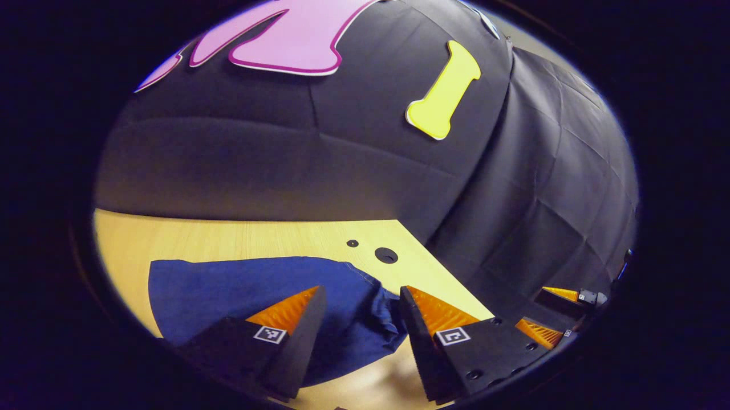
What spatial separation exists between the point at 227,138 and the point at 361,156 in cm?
19.7

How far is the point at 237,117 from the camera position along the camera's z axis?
0.477 feet

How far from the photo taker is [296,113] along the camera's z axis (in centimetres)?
18.0

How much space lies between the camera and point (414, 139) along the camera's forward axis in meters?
0.294

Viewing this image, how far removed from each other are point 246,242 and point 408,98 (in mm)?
362

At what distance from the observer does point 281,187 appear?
254 mm

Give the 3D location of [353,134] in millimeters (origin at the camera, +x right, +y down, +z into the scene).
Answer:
(-16, -118, 237)

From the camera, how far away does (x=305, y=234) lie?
0.316 m

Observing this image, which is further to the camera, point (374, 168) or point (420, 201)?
point (420, 201)

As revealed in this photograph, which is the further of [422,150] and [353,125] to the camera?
[422,150]

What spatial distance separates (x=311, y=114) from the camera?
19.0cm

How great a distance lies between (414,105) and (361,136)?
4.27 inches

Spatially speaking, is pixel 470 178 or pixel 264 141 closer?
pixel 264 141

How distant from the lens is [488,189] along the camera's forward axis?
1.542 feet

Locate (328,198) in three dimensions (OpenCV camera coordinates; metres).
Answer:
(-0.063, -0.019, 0.313)

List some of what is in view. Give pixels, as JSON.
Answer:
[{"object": "jeans", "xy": [245, 285]}, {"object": "counter", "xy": [188, 239]}]

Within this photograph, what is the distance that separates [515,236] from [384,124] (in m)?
0.543

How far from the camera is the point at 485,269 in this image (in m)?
0.500
